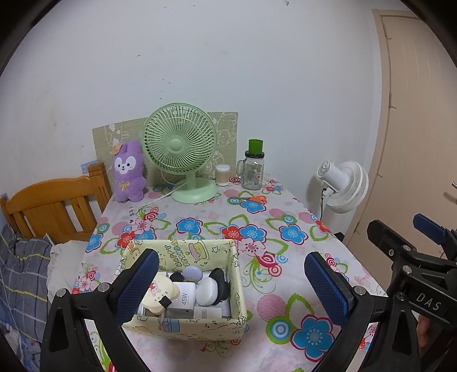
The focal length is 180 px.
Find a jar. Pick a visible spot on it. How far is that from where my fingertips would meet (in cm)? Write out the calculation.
Where the fingertips would meet: at (229, 245), depth ≈ 13.1 cm
Jar: at (253, 172), depth ≈ 63.5 cm
Ahead = object depth - fingertip depth = 63.5 - 13.1 = 50.4 cm
Right of the fingertips ≈ 8.7 cm
Down from the fingertips ≈ -13.7 cm
Total distance = √(ahead² + right² + down²) = √(50.4² + 8.7² + (-13.7)²) = 52.9 cm
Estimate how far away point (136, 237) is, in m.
0.43
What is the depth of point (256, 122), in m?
0.68
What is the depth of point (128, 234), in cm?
43.2
